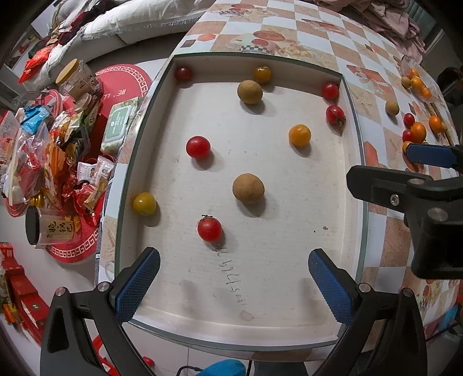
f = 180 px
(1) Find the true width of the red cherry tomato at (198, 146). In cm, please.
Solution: approx. 2 centimetres
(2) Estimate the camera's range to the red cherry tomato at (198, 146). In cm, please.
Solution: approx. 15 centimetres
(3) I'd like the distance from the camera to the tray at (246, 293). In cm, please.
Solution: approx. 14 centimetres
